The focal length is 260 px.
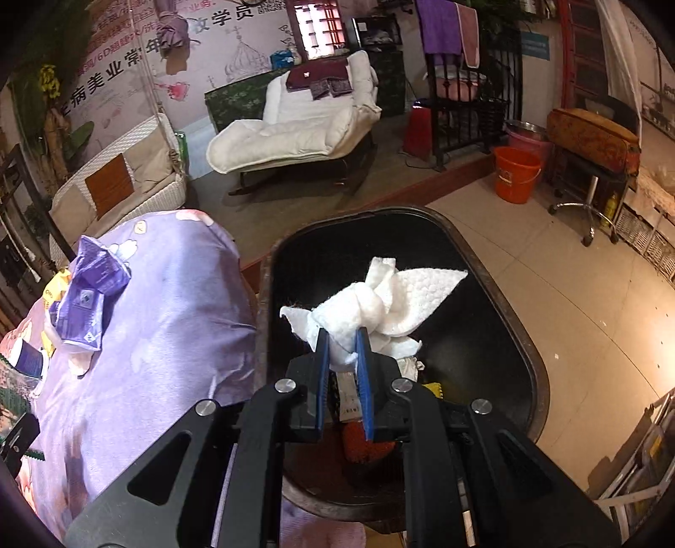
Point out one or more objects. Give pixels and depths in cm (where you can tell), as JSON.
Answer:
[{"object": "open black trash bin", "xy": [485, 337], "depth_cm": 20.3}, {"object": "stool", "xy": [591, 143]}, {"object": "orange bucket", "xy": [517, 173], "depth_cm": 105.2}, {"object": "crumpled white tissue", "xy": [380, 304], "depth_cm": 12.1}]

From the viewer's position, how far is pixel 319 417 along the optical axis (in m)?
0.07

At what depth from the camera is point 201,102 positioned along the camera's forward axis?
1719 mm

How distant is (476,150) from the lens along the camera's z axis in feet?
4.55

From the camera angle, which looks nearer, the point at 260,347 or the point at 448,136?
the point at 260,347

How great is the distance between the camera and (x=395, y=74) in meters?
1.96

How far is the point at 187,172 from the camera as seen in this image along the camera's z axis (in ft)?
6.58

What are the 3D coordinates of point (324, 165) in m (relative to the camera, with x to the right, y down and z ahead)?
(-0.108, -0.648, 1.470)

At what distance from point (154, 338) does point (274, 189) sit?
4.477 ft

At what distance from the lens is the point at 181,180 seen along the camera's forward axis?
3.531 ft

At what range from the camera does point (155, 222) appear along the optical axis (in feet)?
1.04

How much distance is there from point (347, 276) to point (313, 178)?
1184 millimetres

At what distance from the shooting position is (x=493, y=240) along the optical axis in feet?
3.36

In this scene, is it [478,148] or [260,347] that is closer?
[260,347]

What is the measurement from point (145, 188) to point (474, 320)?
1.54 m

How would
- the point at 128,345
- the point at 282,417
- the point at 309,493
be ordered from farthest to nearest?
the point at 128,345
the point at 309,493
the point at 282,417

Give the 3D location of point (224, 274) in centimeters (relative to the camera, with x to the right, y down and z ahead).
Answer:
(-12.6, 0.2, 25.7)

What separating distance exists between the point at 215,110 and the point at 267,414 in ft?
7.26
